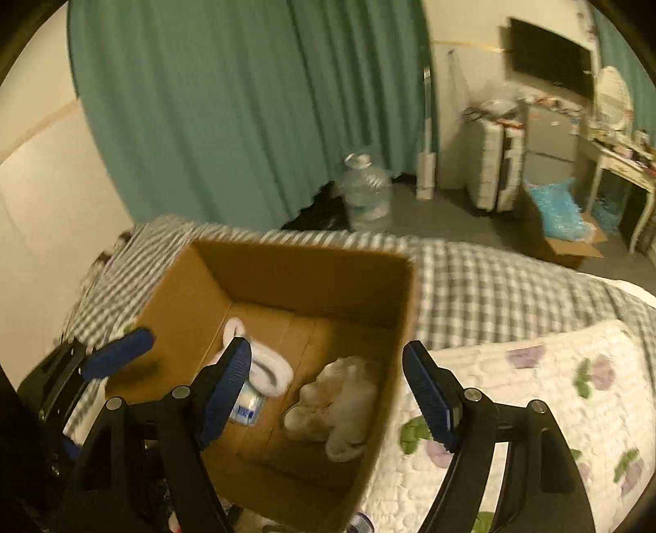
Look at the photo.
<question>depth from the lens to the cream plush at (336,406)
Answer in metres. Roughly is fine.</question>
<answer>0.17</answer>
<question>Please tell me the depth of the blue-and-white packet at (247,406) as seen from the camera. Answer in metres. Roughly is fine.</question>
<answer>0.20</answer>
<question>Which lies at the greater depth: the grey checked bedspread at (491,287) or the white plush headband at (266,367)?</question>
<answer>grey checked bedspread</answer>
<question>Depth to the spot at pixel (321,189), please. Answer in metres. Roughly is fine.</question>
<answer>1.92</answer>
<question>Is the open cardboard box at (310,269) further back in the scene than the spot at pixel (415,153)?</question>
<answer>no</answer>
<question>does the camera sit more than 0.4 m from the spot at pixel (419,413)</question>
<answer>no</answer>
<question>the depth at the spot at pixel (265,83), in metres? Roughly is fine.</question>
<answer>1.12</answer>
